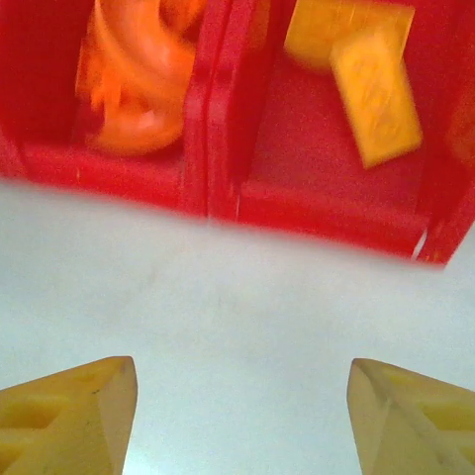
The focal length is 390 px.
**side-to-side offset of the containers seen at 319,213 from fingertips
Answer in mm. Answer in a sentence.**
The TCP must translate sideways to align with the containers seen at 319,213, by 36 millimeters to the right.

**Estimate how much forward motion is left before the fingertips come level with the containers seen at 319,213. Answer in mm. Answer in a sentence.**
The approach-axis offset between the TCP and the containers seen at 319,213 is 102 millimeters.

